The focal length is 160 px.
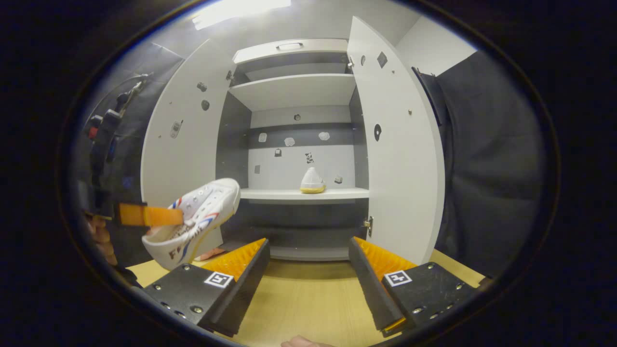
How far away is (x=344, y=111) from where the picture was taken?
0.67m

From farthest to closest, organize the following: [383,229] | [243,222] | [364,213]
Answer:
[243,222] > [364,213] > [383,229]

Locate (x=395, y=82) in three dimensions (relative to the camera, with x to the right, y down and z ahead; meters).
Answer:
(0.144, -0.178, 0.180)

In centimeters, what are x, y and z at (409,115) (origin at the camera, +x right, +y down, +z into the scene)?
(14.6, -10.2, 17.3)

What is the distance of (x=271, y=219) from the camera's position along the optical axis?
66.5cm

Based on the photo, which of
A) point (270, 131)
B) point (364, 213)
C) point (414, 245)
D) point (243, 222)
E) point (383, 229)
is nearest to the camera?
point (414, 245)

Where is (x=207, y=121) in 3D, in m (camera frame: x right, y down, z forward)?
(-0.312, -0.196, 0.371)

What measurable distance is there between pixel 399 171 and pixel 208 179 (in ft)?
1.61

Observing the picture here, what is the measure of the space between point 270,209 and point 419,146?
0.63 metres

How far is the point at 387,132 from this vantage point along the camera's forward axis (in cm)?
25.6

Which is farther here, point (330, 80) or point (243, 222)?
point (243, 222)

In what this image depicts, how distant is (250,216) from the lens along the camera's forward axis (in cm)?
67.0

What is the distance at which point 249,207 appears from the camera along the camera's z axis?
2.198 feet

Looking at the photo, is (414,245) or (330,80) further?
(330,80)

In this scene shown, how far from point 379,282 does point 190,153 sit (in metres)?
0.46

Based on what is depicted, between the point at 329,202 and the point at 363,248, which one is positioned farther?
the point at 329,202

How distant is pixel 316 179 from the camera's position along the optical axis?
0.42 m

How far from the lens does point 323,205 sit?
2.116ft

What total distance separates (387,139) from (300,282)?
1.702 ft

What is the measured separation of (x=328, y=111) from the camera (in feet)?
2.21

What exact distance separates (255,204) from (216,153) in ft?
1.09

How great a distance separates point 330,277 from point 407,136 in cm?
50.8

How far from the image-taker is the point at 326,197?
40.0 centimetres
